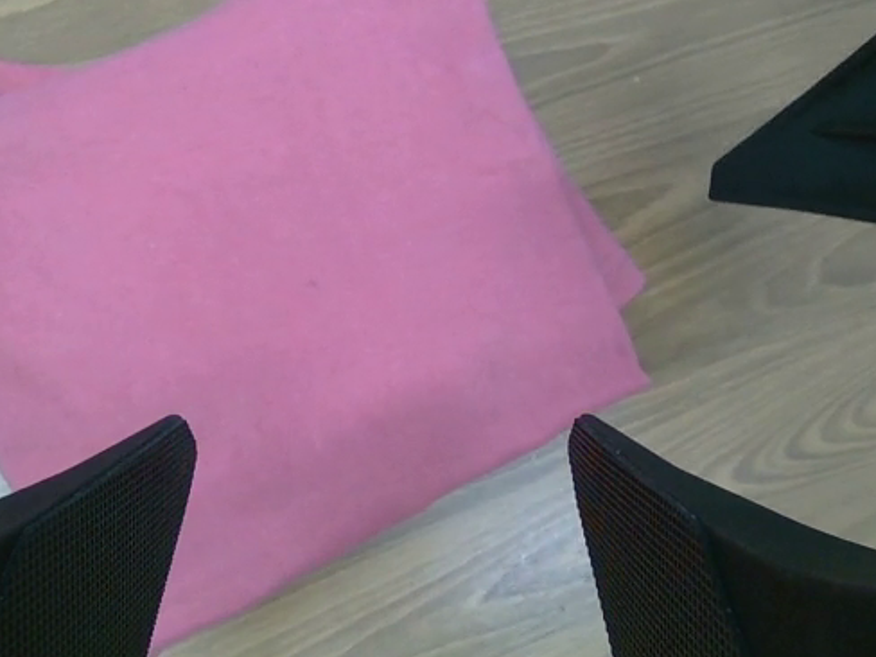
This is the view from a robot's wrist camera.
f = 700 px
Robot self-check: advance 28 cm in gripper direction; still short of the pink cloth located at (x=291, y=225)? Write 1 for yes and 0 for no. 0
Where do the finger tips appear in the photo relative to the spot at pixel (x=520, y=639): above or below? above
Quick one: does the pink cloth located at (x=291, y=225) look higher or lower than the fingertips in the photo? higher
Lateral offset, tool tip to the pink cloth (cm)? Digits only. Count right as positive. -3.7
